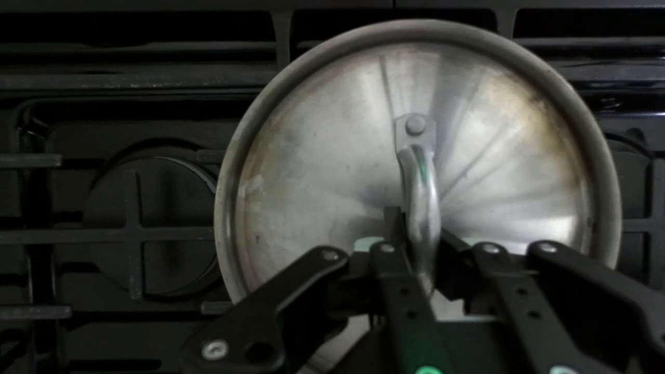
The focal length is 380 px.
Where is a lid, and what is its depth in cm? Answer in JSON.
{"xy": [310, 177], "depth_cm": 18.1}
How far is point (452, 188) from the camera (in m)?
0.17
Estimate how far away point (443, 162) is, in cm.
17.6
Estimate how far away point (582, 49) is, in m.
0.28
